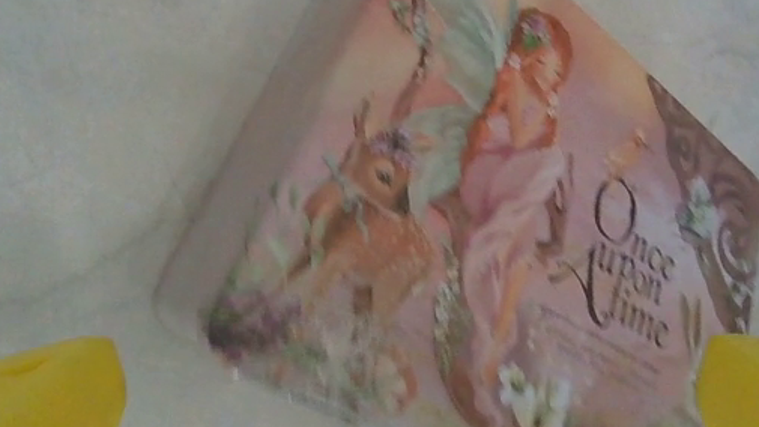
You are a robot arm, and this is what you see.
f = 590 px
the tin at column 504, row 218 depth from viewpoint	20.7cm.
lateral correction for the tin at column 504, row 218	Right.
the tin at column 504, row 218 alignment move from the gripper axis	Right 3.4cm, then down 4.2cm.
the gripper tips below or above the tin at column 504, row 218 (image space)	Below.
